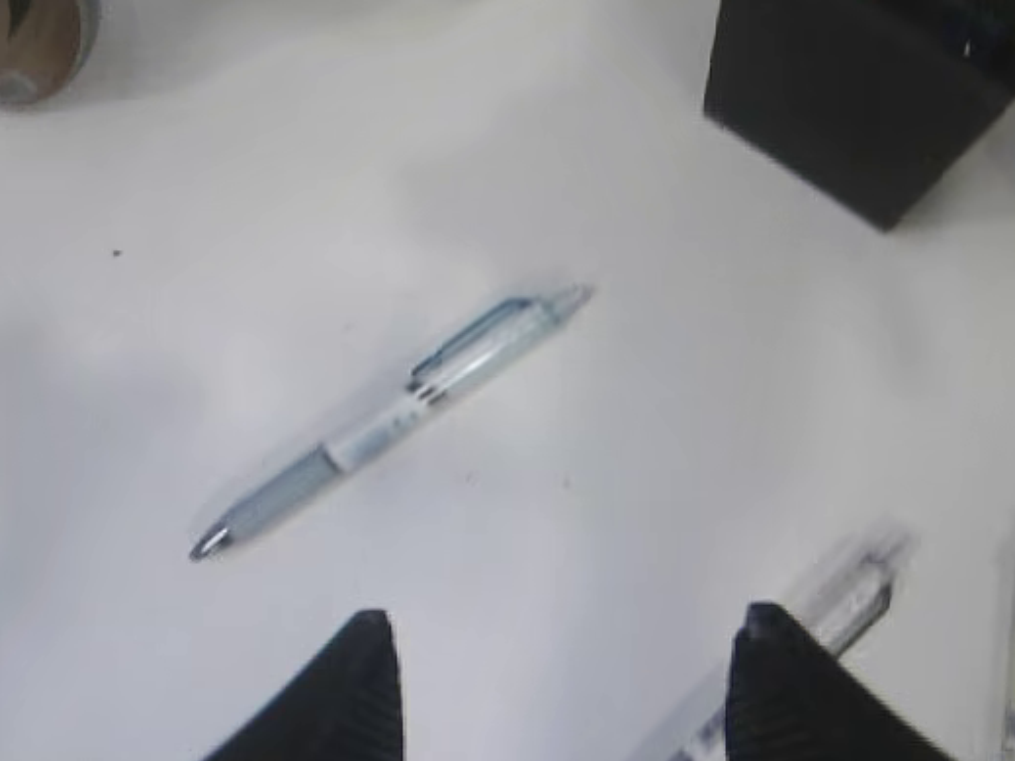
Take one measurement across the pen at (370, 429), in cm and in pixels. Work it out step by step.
Physical size ≈ 14.8 cm
Edge pixels: (192, 559), (568, 287)
Apparent size = √((568 - 192)² + (559 - 287)²) = 464 px
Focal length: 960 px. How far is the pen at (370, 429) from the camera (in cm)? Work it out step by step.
Depth = focal length × physical size / apparent size = 960 × 14.8 / 464 = 30.6 cm
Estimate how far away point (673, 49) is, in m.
0.310
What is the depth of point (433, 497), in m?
0.306
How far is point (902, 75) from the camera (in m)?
0.214
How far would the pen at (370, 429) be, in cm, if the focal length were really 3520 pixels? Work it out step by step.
Depth = focal length × physical size / apparent size = 3520 × 14.8 / 464 = 112.3 cm
